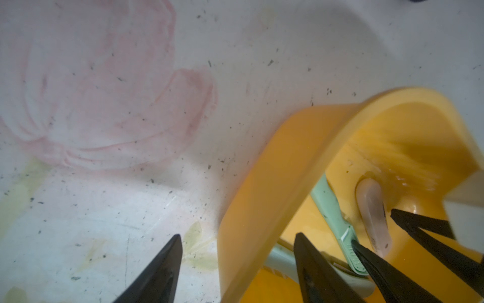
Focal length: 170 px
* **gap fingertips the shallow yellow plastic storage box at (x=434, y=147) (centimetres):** 13
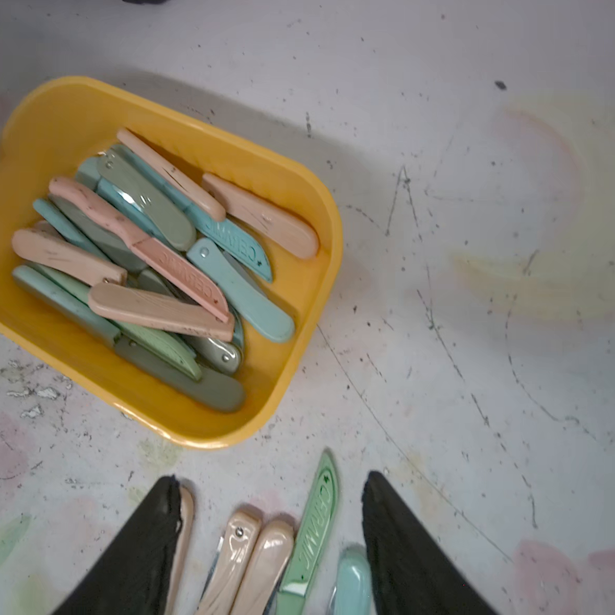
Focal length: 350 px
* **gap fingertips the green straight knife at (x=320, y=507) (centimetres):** 16
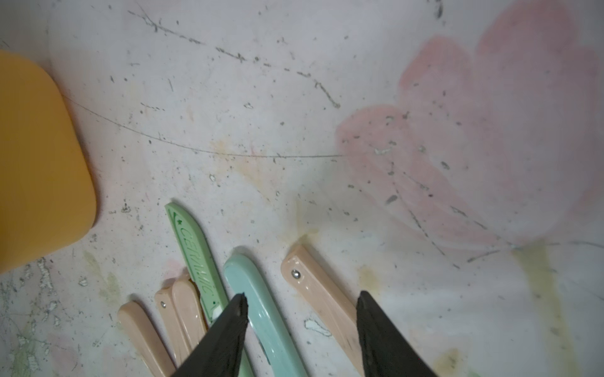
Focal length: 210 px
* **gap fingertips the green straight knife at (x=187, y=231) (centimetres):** 10
